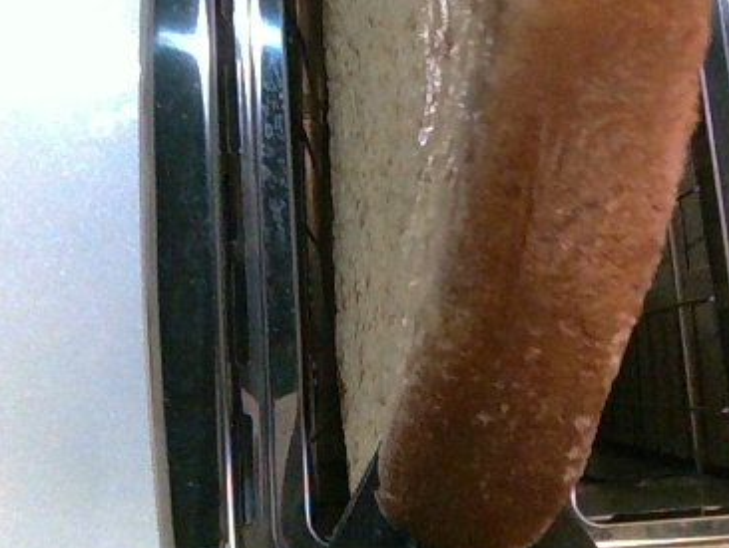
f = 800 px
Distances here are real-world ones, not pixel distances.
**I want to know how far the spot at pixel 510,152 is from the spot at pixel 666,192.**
around 0.5 inches

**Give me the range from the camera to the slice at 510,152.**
around 2.4 inches

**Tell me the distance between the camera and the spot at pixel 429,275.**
around 2.7 inches

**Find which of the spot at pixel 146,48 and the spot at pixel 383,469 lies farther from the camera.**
the spot at pixel 146,48

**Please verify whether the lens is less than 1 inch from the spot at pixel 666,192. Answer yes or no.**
no

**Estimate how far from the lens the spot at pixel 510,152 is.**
around 2.4 inches

